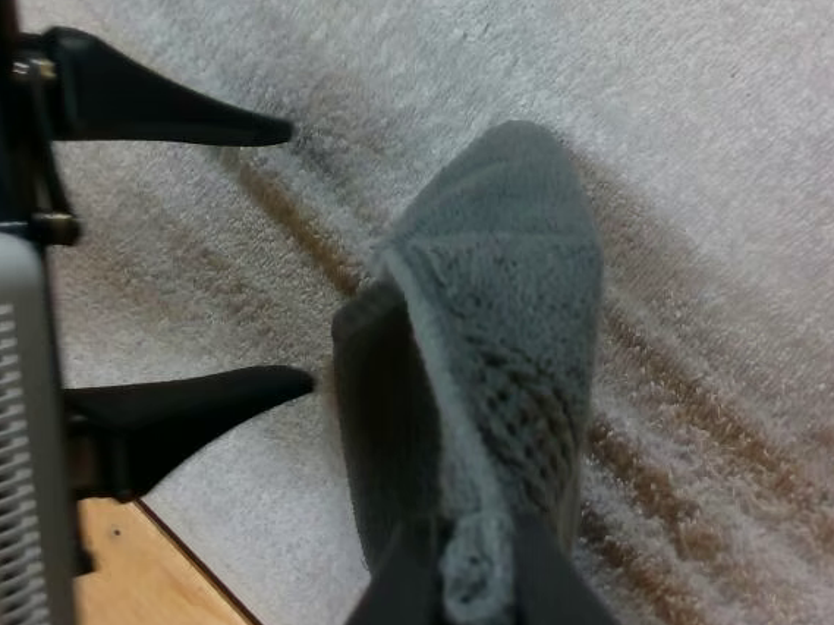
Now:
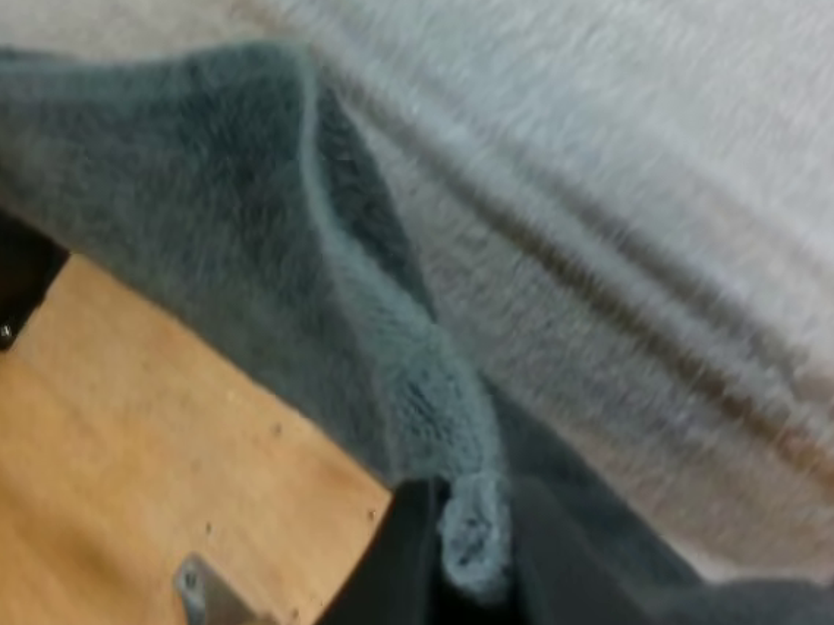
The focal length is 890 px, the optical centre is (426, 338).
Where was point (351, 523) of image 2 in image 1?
out of view
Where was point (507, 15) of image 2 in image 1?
[407, 79]
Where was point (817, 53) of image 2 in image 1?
[730, 172]
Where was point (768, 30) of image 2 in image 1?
[682, 138]
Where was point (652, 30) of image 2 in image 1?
[561, 119]
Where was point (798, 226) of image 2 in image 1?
[694, 356]
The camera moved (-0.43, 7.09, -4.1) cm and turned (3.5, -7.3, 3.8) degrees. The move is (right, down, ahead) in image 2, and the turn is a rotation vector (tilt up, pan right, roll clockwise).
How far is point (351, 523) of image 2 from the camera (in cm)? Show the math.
Same point in image 1: out of view, so can't triangulate
Estimated depth: about 43.5 cm
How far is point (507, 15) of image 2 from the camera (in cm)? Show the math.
Same point in image 1: (407, 79)
Lens distortion: small
With the camera's turn undone = (407, 79) rotated by (-3.5, 7.3, -3.8) degrees = (505, 134)
Disparity in y = 134 - 15 = 119 px
Pixels from centre = 134 - 338 = -204 px
Depth = (focal length * move down - pixels from centre * move ahead) / disparity = (890 * 7.09 - (-204) * (-4.1)) / 119 = (6310.1 - 836.4) / 119 = 5473.7 / 119 = 46.0 cm
